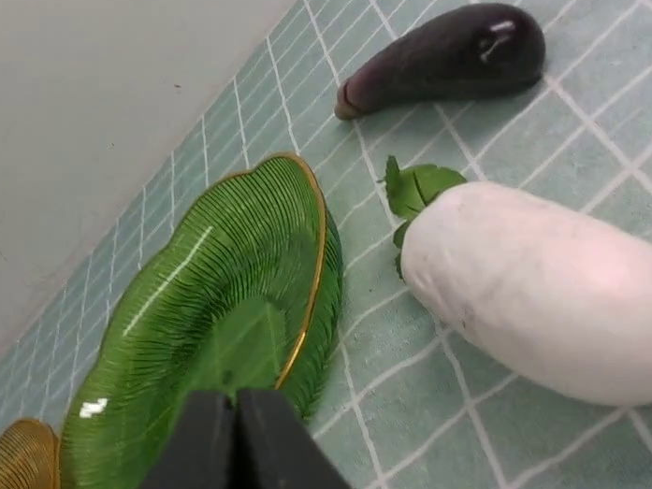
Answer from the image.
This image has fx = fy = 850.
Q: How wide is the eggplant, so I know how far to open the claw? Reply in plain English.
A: It's about 3.9 centimetres across.
